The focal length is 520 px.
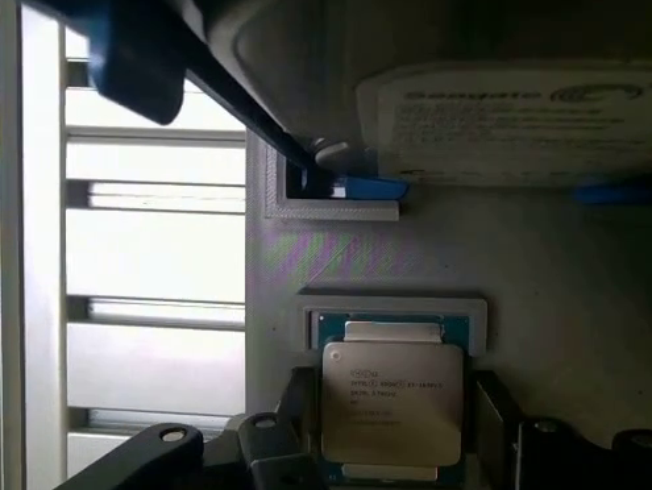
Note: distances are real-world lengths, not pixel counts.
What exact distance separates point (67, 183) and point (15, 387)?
7.7 cm

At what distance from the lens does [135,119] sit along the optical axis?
6.95 inches

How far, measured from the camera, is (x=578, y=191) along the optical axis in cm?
15.5

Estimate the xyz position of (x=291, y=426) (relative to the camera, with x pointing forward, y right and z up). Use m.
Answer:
(0.109, -0.007, -0.038)

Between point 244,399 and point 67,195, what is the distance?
3.66 inches

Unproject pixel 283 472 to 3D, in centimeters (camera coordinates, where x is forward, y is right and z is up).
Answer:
(8.5, -0.7, -3.7)

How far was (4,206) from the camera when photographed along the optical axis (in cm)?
18.3

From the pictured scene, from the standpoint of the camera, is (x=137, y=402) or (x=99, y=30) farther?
(x=137, y=402)

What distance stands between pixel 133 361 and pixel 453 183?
12.3cm

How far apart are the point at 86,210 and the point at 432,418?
133mm

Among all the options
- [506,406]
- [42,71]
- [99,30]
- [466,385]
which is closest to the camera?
[99,30]

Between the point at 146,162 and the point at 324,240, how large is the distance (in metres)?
0.067

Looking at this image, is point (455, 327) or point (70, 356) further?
point (70, 356)

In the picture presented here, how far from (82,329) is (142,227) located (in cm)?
4.3

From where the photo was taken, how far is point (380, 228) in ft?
0.532

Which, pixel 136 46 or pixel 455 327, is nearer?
pixel 136 46

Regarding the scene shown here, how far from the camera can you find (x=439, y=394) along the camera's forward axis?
14.9 centimetres

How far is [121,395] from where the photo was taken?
0.184 meters

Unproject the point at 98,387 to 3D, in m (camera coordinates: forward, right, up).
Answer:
(0.185, -0.079, -0.050)

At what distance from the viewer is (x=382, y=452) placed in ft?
0.491

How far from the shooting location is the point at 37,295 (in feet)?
0.607

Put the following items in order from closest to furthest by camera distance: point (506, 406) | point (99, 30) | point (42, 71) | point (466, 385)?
point (99, 30)
point (506, 406)
point (466, 385)
point (42, 71)

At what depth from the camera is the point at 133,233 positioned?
7.06 inches
